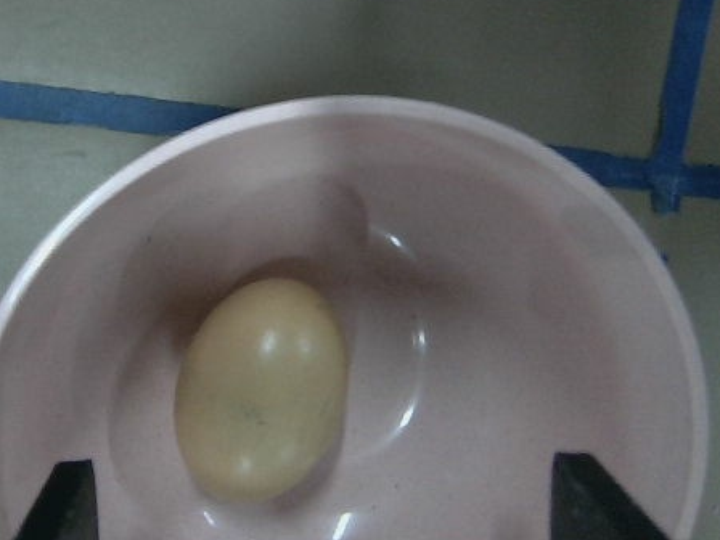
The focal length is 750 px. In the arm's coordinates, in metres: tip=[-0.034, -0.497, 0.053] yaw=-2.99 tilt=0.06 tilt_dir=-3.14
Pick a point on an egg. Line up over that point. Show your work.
Egg: pixel (264, 368)
Where the gripper would land: (309, 447)
Gap right in the picture: about -0.010 m
Gap up in the picture: about 0.019 m
Picture right, in the arm's axes = (cos(yaw), sin(yaw)) = (cos(-2.99), sin(-2.99)) = (-0.989, -0.151)
Picture up, in the arm's axes = (-sin(yaw), cos(yaw)) = (0.151, -0.989)
Move = gap right * picture right + gap up * picture up = -0.010 * (-0.989, -0.151) + 0.019 * (0.151, -0.989) = (0.013, -0.017) m
New position = tip + move = (-0.034, -0.497) + (0.013, -0.017) = (-0.021, -0.514) m
Distance to move = sqrt(0.013^2 + (-0.017)^2) = 0.021 m
Already lined up (within 0.02 m)? 0.021 >= 0.02, so no
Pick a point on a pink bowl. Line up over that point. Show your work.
Pink bowl: pixel (518, 328)
Where the gripper would land: (309, 447)
Gap right in the picture: about 0.054 m
Gap up in the picture: about 0.024 m
Picture right, in the arm's axes = (cos(yaw), sin(yaw)) = (cos(-2.99), sin(-2.99)) = (-0.989, -0.151)
Picture up, in the arm's axes = (-sin(yaw), cos(yaw)) = (0.151, -0.989)
Move = gap right * picture right + gap up * picture up = 0.054 * (-0.989, -0.151) + 0.024 * (0.151, -0.989) = (-0.050, -0.032) m
New position = tip + move = (-0.034, -0.497) + (-0.050, -0.032) = (-0.084, -0.529) m
Distance to move = sqrt((-0.050)^2 + (-0.032)^2) = 0.059 m
Already lined up (within 0.02 m)? 0.059 >= 0.02, so no
